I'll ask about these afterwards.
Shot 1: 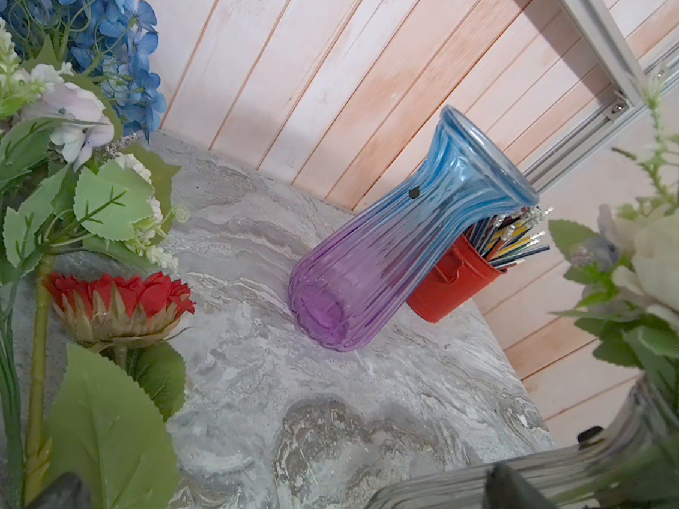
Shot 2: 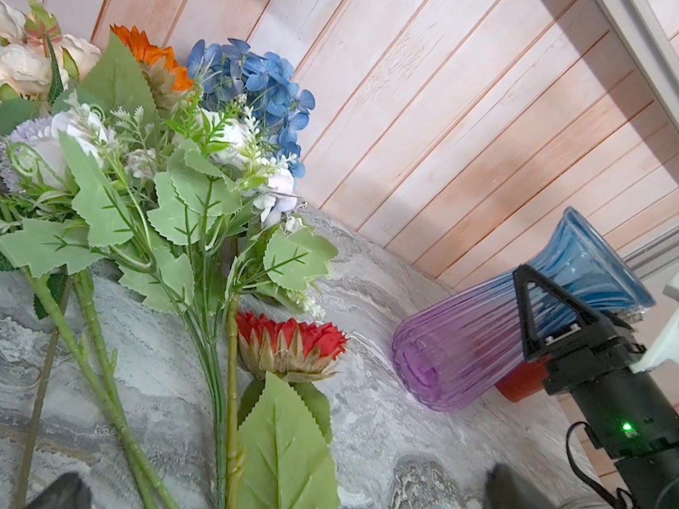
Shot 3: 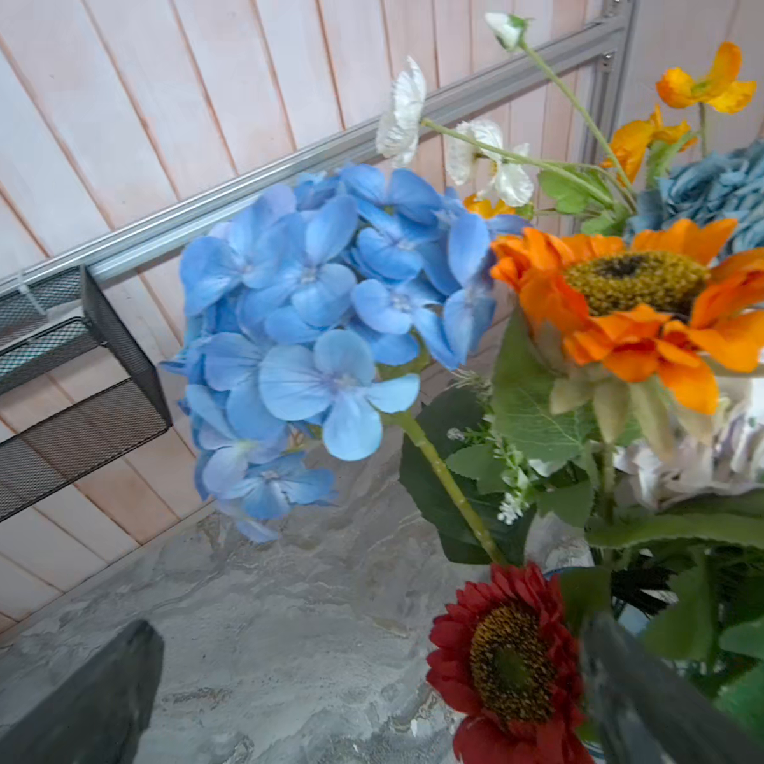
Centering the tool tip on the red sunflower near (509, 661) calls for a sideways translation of 7.4 centimetres to the right.
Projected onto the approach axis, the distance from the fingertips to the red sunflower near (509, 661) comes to 7.6 centimetres.
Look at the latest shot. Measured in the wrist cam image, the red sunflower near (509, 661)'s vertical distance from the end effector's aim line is 12.4 centimetres down.
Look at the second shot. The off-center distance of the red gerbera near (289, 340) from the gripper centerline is 0.8 centimetres to the right.
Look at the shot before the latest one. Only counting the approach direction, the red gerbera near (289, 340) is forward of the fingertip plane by 16.8 centimetres.
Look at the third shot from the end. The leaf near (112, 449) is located 15.5 centimetres from the end effector's fingertips.
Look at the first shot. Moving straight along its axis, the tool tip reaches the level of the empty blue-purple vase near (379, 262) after 24.6 centimetres.
